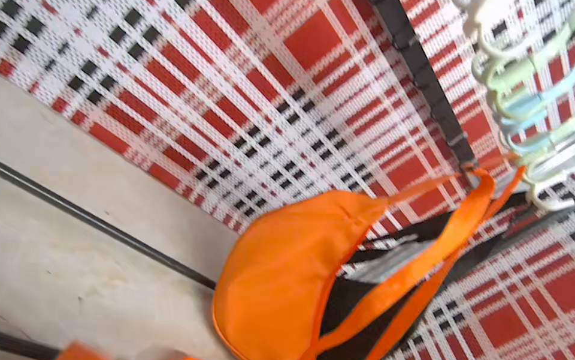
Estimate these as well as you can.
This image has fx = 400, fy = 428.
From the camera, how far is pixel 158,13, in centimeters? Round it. 59 cm
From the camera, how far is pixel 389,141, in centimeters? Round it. 81 cm
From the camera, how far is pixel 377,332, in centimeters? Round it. 47 cm
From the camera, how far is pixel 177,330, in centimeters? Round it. 53 cm
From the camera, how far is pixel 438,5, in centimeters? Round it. 65 cm
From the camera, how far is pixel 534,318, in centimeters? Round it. 79 cm
